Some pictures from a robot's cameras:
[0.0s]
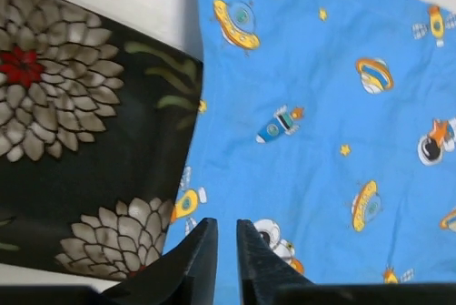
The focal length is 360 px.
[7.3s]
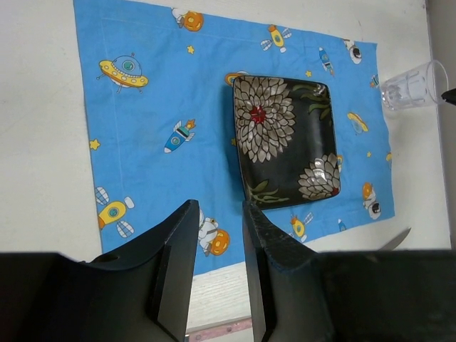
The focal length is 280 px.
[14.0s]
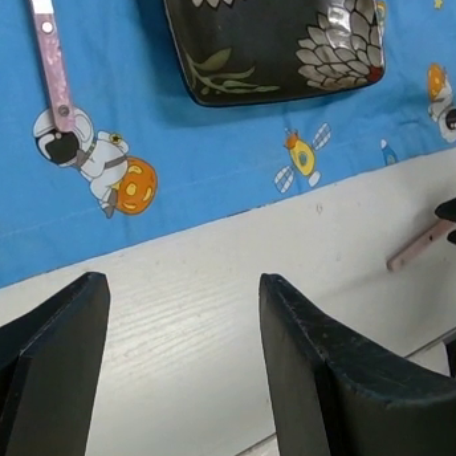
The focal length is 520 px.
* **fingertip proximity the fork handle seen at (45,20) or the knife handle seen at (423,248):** The fork handle.
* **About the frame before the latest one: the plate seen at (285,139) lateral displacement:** Right 3.7 inches.
